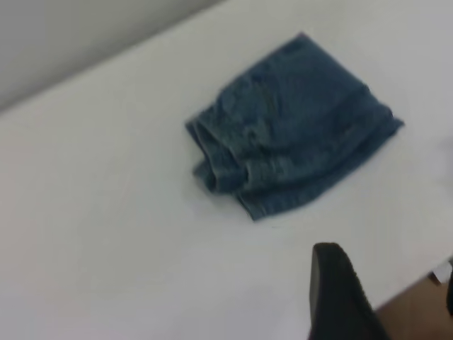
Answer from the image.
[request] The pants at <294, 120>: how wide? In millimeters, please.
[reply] 244 millimeters
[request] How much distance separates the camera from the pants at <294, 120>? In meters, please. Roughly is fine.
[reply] 0.56 meters
